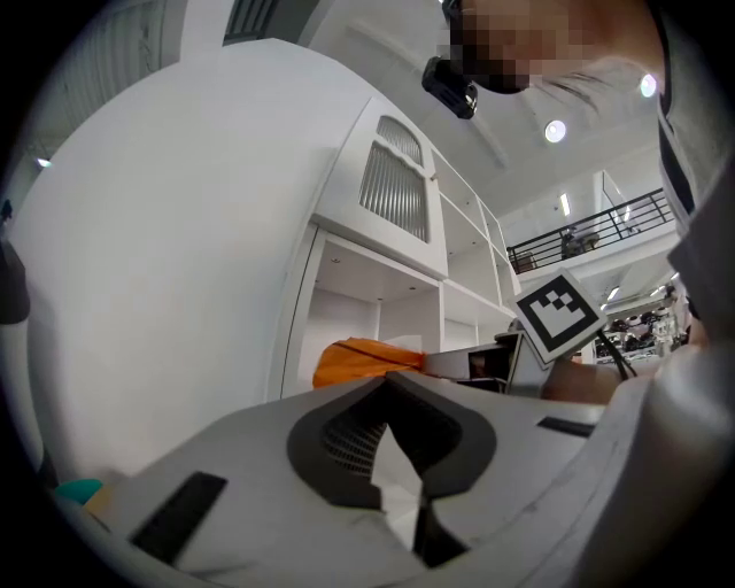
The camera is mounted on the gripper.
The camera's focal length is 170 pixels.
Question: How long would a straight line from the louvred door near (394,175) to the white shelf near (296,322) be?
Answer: Approx. 340 mm.

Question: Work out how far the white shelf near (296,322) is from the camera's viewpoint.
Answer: Approx. 188 mm.

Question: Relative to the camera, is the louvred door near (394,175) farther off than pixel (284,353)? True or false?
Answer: True.

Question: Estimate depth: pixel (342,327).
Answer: Approx. 461 mm.

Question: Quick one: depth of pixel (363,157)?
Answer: Approx. 276 mm.

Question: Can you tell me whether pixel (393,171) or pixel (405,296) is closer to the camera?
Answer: Pixel (393,171).

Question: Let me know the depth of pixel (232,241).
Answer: Approx. 311 mm.

